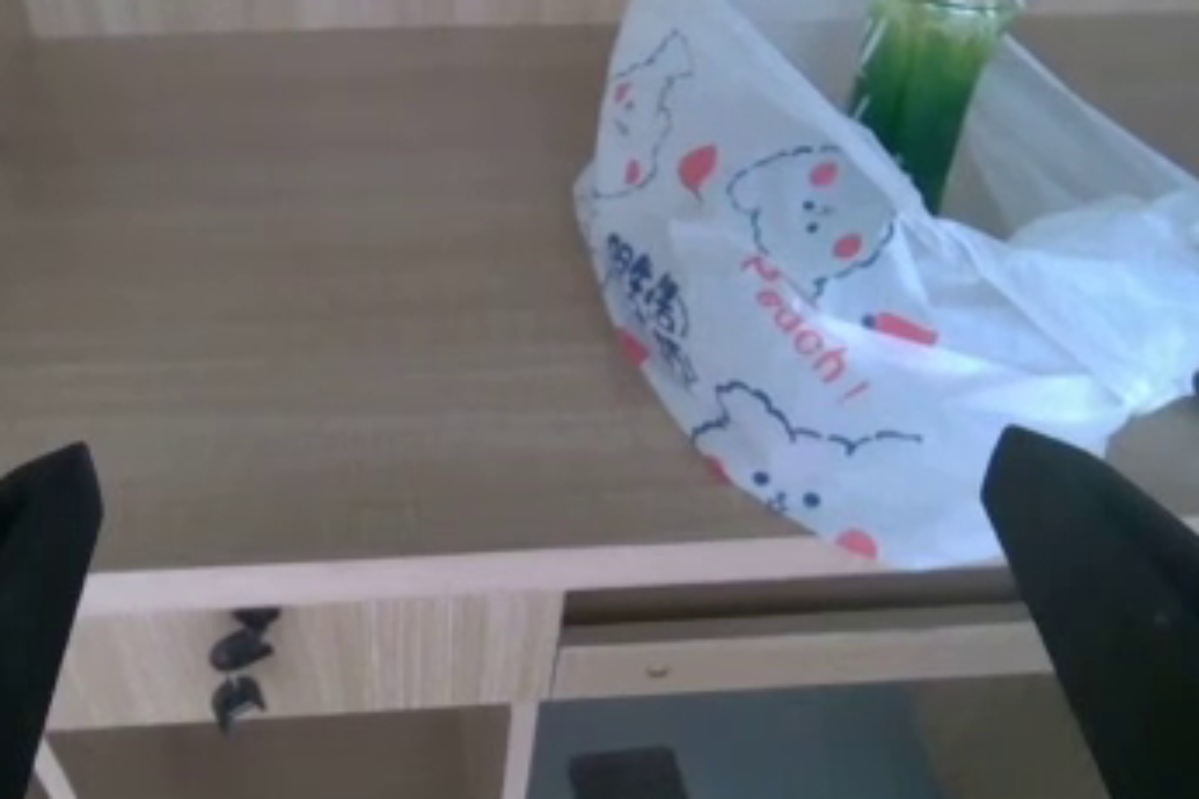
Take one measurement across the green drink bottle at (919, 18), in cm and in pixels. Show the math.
Real size ≈ 5.7 cm
Opposite edges: (878, 1), (996, 50)
Size in the image = √((996 - 878)² + (50 - 1)²) = 128 px
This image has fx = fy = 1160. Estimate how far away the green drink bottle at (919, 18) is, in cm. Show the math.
Depth = focal length · real size / size in the image = 1160 · 5.7 / 128 = 51.7 cm
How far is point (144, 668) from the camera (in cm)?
55.0
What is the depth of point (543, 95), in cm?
68.9
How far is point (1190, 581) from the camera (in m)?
0.098
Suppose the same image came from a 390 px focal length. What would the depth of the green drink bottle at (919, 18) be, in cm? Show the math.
Depth = focal length · real size / size in the image = 390 · 5.7 / 128 = 17.4 cm
